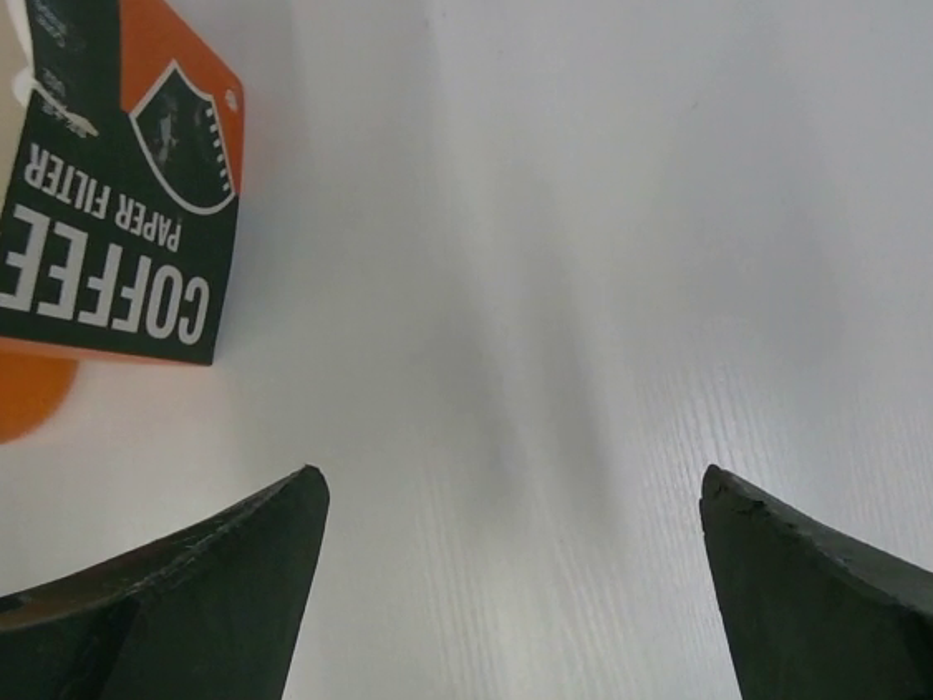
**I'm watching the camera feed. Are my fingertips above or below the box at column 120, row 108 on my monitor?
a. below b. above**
a. below

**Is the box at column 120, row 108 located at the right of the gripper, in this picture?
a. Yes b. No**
b. No

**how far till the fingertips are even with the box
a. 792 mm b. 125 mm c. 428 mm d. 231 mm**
b. 125 mm

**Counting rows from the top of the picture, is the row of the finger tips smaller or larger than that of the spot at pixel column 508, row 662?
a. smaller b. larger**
a. smaller

